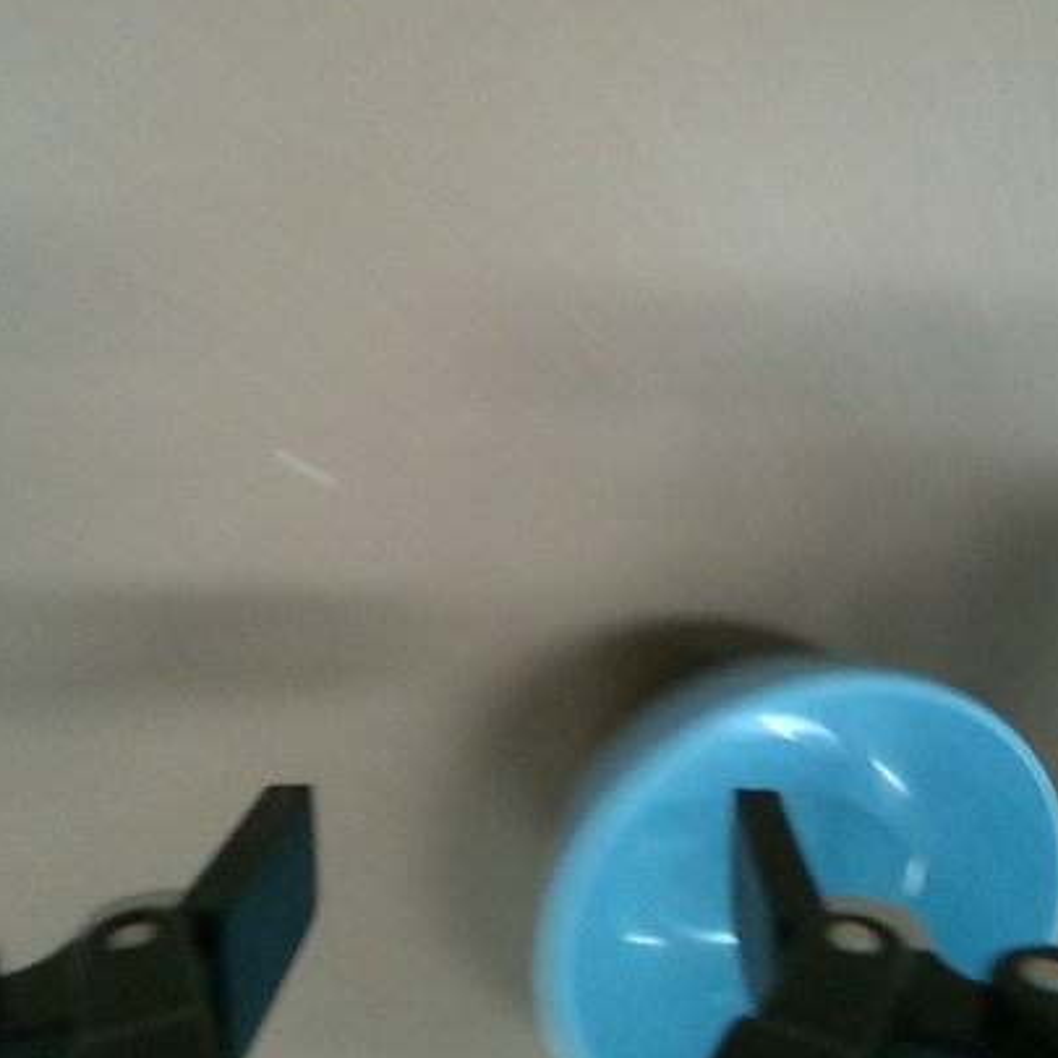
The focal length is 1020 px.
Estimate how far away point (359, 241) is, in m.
0.23
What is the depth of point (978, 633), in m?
0.29
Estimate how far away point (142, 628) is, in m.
0.24
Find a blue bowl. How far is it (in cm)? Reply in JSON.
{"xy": [926, 811], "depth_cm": 26.2}
